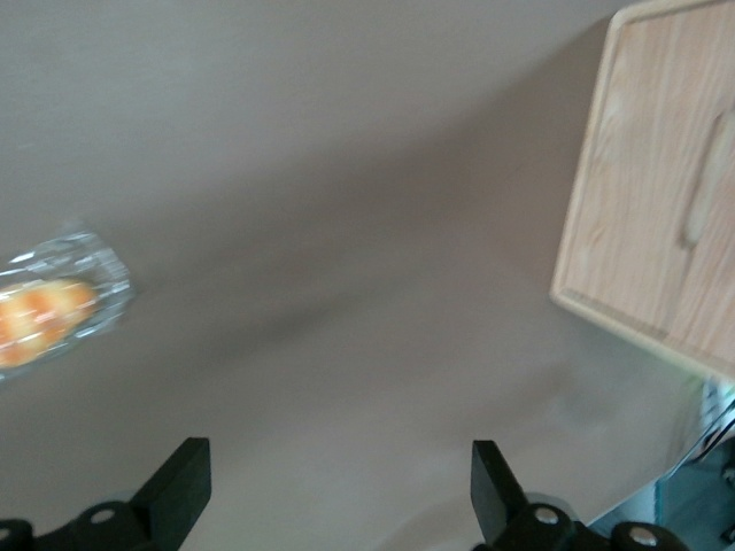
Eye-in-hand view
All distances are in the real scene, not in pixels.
1. How far does the spot at [169, 54] sit from the spot at [626, 336]? A rough figure will do.
513 millimeters
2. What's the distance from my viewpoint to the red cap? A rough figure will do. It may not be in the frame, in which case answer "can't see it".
can't see it
3. which is deeper the spot at [565, 195] or the wrapped bun
It may not be in the frame, in which case answer "can't see it".
The spot at [565, 195]
